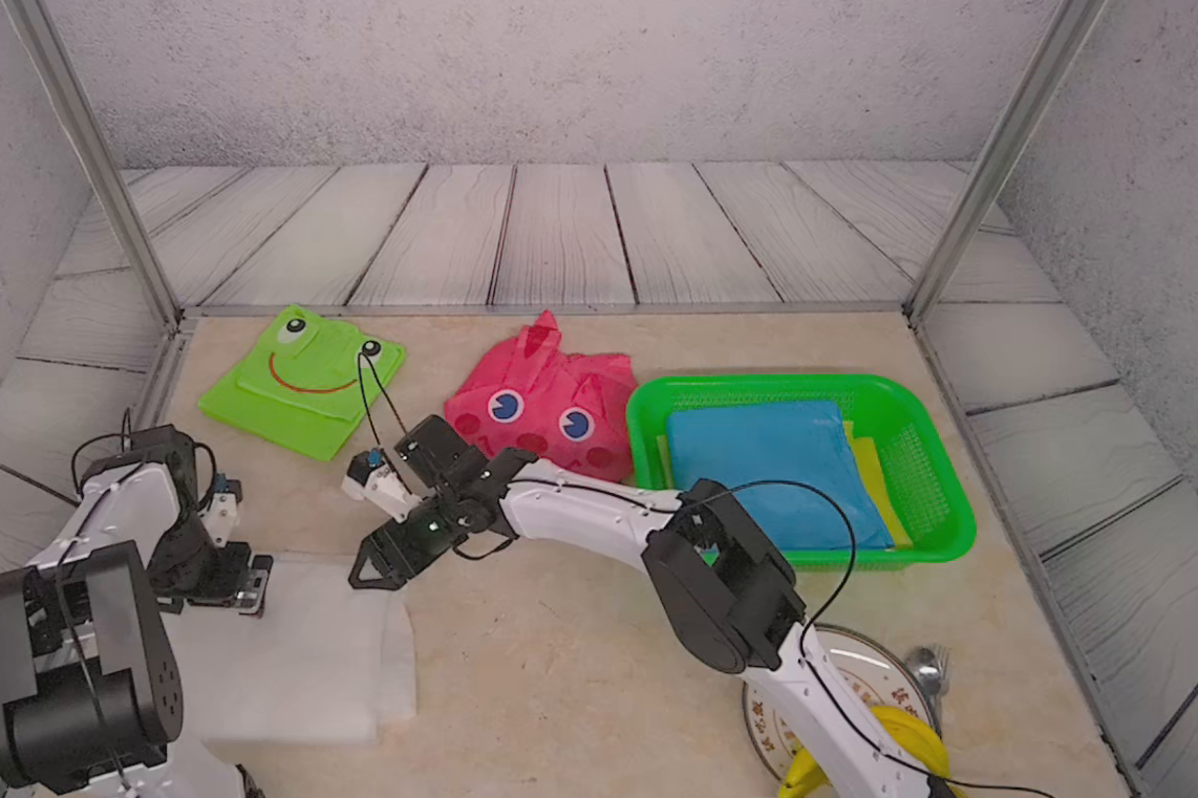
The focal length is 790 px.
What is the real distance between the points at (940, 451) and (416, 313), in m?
0.745
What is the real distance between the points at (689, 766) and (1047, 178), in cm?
82.6
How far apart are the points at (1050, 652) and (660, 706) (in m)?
0.451
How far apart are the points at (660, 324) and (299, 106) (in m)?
0.613
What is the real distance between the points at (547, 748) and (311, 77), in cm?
82.6
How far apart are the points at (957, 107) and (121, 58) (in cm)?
104.4
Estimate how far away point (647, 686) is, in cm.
86.8
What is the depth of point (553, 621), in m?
0.917
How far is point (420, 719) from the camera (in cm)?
84.1
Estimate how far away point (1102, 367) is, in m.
0.901
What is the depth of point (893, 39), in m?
0.951
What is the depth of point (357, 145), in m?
1.056
